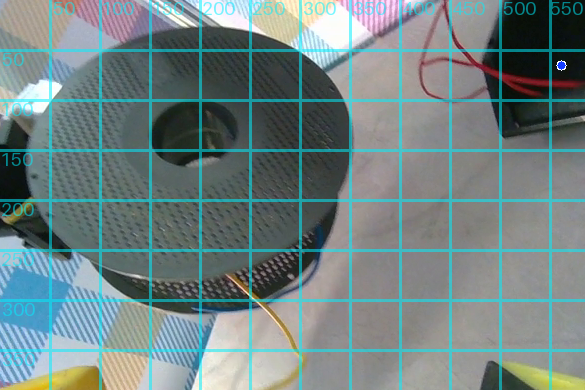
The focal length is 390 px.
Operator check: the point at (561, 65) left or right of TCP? The point at (561, 65)? right.
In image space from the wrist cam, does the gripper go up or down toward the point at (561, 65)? Up.
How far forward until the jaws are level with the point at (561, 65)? That'd be 30.3 cm.
